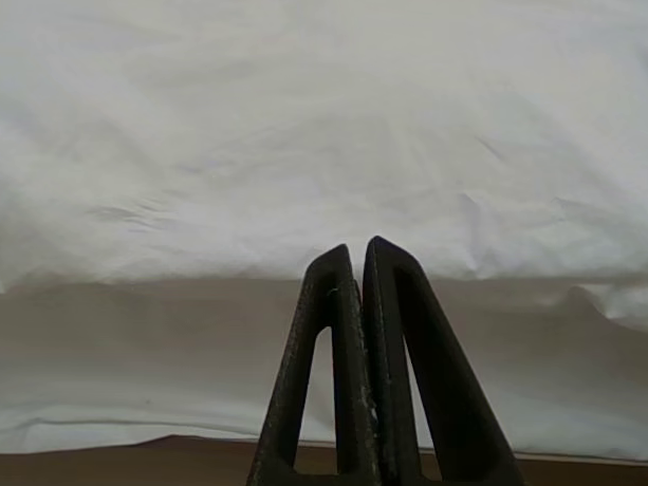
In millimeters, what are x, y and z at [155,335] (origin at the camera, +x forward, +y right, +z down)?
(513, -126, 70)

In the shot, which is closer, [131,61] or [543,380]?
[131,61]

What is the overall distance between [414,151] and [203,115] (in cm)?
12.5

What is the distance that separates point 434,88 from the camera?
16.25 inches

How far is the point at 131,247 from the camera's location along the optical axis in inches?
15.03

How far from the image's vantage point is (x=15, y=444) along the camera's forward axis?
1.750ft

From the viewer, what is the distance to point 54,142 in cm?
39.2

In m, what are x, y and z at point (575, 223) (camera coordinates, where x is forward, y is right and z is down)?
(0.395, 0.141, -0.010)

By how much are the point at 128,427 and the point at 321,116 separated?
0.981ft

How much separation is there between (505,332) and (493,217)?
128mm

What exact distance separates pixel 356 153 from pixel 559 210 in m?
0.119

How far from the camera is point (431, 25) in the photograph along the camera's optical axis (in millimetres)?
443

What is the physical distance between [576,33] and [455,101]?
10.5 centimetres

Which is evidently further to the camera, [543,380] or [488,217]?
[543,380]

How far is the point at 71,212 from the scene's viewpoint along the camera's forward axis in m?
0.381

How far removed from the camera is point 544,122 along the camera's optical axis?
40.6cm

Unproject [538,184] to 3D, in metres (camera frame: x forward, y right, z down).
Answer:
(0.398, 0.121, -0.033)

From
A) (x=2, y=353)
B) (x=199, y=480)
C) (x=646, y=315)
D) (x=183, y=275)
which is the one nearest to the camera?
(x=183, y=275)

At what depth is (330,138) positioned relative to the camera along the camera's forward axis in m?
0.406

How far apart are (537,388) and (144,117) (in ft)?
1.141

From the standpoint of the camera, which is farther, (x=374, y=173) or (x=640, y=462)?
(x=640, y=462)

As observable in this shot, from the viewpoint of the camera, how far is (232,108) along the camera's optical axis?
1.355 ft

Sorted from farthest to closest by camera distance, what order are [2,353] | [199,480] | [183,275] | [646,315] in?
[199,480], [2,353], [646,315], [183,275]
